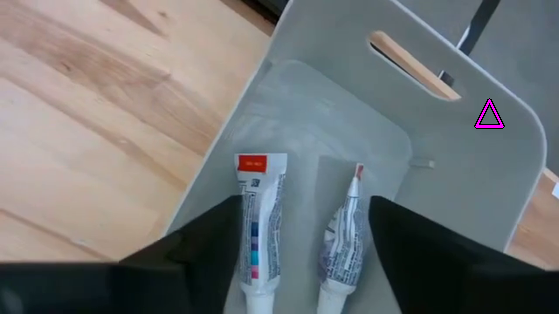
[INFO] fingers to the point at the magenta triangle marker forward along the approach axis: 42 millimeters.
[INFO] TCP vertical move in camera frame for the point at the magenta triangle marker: Up.
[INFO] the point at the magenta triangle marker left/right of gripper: Right.
